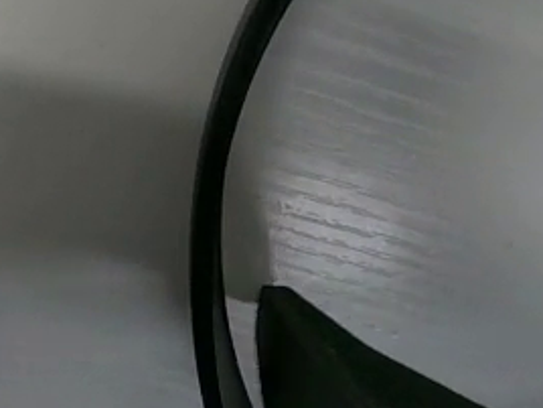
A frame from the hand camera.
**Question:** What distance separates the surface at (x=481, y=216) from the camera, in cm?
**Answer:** 16cm or so.

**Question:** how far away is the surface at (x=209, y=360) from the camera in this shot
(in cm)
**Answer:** Somewhere near 15cm.

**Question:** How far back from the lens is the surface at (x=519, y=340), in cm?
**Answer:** 17cm.

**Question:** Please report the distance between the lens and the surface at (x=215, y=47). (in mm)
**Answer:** Estimated at 131mm.

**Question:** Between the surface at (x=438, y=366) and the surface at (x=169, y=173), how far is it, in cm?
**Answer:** That's roughly 7cm.

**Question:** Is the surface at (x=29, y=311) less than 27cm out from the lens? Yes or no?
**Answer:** Yes

